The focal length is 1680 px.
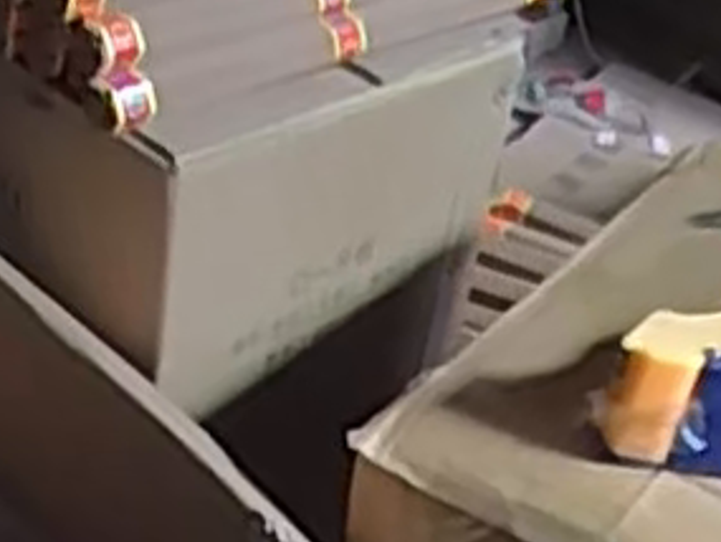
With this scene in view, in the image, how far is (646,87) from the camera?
189.7cm

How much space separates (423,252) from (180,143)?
0.786 ft

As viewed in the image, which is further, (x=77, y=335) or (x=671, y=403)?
(x=77, y=335)

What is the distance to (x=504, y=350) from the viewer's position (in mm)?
878

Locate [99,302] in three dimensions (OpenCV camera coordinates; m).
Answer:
(-0.157, 0.019, 1.007)

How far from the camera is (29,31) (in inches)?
37.06

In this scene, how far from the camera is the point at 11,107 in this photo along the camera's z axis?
39.07 inches

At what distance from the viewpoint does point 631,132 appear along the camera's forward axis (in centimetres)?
183.0

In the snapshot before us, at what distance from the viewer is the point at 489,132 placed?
1100 millimetres

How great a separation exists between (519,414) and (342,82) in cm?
27.5

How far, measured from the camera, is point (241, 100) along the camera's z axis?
95.7 centimetres

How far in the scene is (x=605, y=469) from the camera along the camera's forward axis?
782 millimetres

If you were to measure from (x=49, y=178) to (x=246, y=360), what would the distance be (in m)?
0.170

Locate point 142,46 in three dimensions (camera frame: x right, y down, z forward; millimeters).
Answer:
(-120, -124, 920)

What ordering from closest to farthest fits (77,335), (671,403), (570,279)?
(671,403) < (77,335) < (570,279)

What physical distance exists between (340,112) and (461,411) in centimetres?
25.2

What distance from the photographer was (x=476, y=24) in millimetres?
1065

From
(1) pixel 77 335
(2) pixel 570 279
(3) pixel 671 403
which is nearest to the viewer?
(3) pixel 671 403

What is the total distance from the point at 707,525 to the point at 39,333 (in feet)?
1.118

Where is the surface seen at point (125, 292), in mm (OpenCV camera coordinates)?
(-139, 13, 989)

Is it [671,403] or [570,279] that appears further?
[570,279]

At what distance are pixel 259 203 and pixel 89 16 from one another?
0.155m
